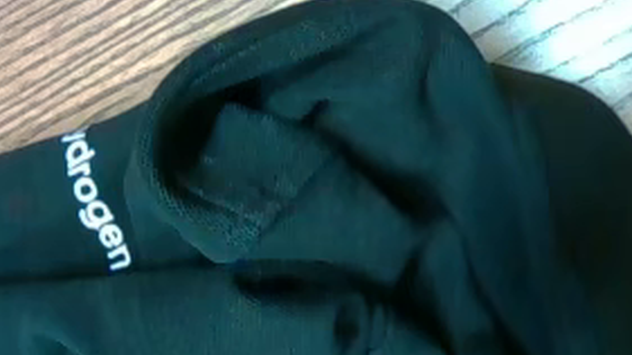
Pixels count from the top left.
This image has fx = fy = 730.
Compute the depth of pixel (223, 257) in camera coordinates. Close to 24.8 cm.
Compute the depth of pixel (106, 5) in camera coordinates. Close to 28.0 cm.
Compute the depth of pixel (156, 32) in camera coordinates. Close to 27.4 cm.
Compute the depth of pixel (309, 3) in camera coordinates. Close to 24.2 cm.
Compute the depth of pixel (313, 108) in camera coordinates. Close to 24.1 cm.
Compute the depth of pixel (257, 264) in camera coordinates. Close to 24.8 cm.
